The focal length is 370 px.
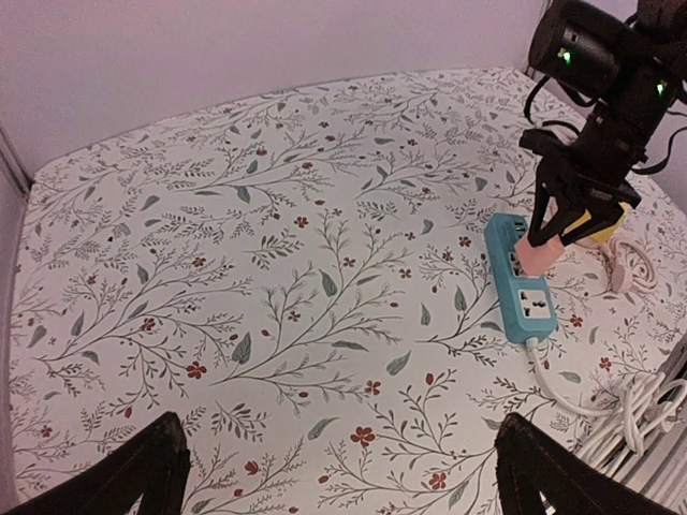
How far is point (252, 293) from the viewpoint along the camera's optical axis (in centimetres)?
36.8

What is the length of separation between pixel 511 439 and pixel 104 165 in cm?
61.0

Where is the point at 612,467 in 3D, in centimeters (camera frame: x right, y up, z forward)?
(27.7, -21.9, 25.5)

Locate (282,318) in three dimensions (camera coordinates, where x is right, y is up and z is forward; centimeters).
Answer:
(-5.6, -6.5, 35.3)

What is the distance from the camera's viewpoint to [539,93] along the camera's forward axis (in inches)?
28.58

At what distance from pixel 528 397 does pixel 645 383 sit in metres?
0.173

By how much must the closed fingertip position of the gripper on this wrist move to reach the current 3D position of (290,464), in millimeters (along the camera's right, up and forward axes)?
(-42, -124, 176)

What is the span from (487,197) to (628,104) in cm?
27.4

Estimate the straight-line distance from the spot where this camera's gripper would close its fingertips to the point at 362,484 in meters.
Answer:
0.219

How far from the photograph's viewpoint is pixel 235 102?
0.598 meters

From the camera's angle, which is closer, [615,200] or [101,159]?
[615,200]

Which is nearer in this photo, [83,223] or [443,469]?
[443,469]

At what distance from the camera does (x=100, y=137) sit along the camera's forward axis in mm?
523

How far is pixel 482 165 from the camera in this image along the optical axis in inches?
20.57

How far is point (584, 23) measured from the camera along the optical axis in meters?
0.183

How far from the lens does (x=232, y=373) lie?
314 millimetres

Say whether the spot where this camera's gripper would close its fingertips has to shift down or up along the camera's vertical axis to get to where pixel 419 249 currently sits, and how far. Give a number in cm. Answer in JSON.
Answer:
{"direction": "up", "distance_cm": 5.5}

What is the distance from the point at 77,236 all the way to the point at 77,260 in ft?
0.138

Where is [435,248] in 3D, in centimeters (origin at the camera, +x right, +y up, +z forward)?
(11.1, 0.4, 41.7)

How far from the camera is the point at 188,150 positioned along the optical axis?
0.508 meters

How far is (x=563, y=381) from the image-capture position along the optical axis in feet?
1.042

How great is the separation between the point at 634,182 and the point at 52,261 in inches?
38.49

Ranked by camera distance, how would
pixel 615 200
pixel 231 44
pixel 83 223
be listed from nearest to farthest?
pixel 615 200 < pixel 83 223 < pixel 231 44

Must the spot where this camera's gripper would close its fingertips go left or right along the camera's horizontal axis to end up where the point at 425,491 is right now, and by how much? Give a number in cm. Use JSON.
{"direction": "right", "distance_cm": 7.1}

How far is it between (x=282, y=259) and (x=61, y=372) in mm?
278

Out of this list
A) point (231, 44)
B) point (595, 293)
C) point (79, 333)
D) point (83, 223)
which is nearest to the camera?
point (79, 333)

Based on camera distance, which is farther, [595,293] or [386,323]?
[595,293]
